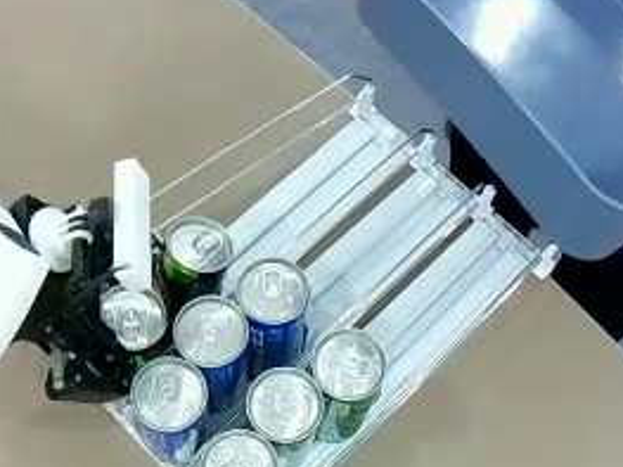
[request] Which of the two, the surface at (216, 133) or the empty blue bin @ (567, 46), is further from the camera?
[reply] the surface at (216, 133)
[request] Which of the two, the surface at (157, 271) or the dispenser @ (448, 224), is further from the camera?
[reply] the dispenser @ (448, 224)
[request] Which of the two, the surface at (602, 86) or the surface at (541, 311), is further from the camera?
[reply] the surface at (541, 311)
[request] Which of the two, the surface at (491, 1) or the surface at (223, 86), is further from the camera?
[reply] the surface at (223, 86)
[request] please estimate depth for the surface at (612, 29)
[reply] approximately 60.7cm
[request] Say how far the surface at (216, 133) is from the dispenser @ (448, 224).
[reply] approximately 23.6cm
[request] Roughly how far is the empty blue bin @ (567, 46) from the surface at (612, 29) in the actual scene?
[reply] approximately 3.9cm
